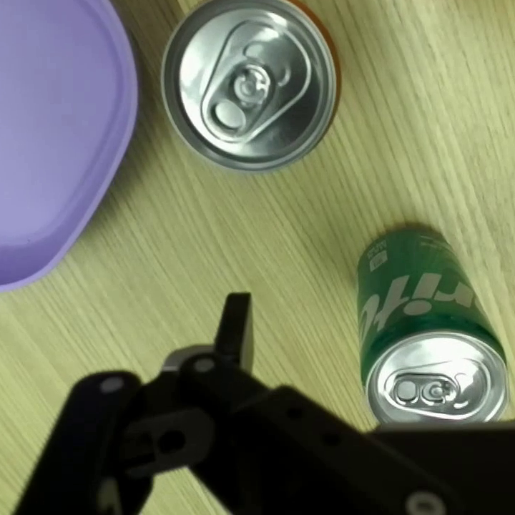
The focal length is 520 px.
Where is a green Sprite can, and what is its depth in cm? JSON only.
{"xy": [431, 351], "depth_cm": 19.4}
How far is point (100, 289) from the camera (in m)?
0.306
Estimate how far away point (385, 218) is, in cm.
28.0
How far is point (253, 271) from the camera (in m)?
0.295
